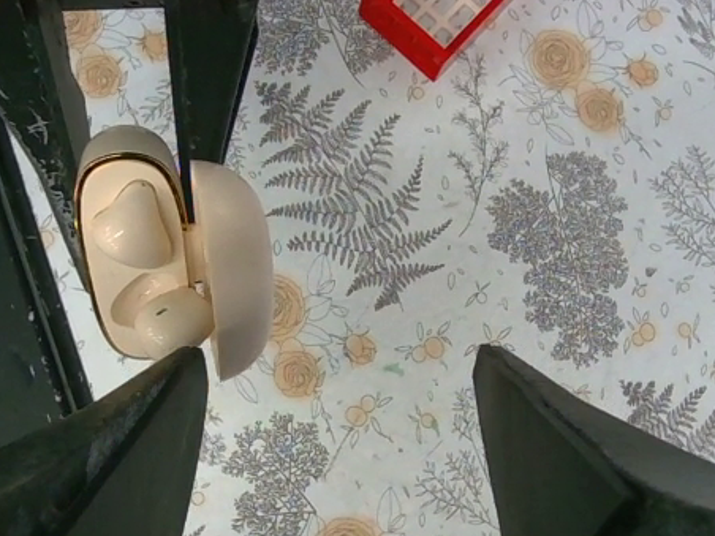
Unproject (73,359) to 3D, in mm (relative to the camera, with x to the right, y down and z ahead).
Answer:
(-164, 53, 389)

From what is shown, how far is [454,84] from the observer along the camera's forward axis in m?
0.43

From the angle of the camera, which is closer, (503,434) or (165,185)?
(503,434)

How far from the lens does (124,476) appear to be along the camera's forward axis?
93mm

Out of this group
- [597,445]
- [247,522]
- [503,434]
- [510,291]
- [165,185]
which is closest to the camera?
[597,445]

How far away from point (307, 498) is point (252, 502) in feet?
0.10

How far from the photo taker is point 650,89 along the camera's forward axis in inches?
17.28

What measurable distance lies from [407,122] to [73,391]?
0.25m

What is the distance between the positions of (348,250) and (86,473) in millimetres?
332

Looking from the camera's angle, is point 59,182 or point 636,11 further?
point 636,11

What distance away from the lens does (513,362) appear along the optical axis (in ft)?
0.42

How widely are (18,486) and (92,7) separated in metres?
0.15

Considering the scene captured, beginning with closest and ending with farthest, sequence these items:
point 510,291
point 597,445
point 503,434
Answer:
point 597,445 < point 503,434 < point 510,291

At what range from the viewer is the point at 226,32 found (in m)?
0.14

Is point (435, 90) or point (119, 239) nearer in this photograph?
point (119, 239)

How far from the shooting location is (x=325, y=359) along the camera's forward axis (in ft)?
1.32

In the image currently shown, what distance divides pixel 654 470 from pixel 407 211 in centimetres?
34.2

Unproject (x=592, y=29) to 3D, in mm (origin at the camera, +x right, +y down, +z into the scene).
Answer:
(150, -152, 440)

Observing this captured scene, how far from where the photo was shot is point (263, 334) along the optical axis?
0.499ft

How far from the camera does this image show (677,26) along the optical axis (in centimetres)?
44.5

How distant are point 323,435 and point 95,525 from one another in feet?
1.05

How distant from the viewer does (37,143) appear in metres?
0.15

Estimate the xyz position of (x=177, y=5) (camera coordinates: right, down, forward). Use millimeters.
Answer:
(-36, -53, 137)
